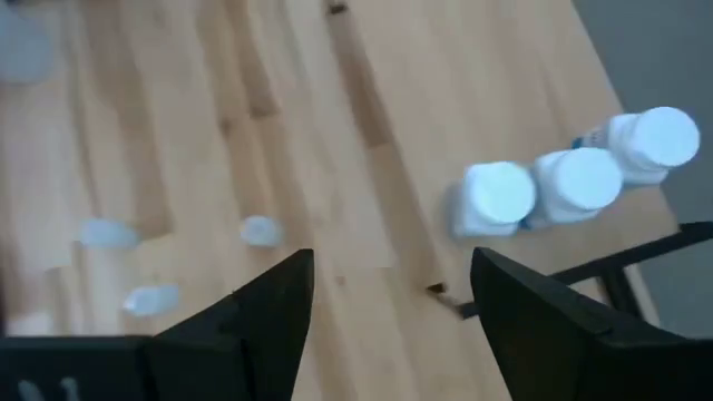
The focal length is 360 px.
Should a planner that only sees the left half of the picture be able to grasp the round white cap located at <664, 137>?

no

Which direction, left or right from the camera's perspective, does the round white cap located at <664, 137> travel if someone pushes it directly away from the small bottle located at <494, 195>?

right

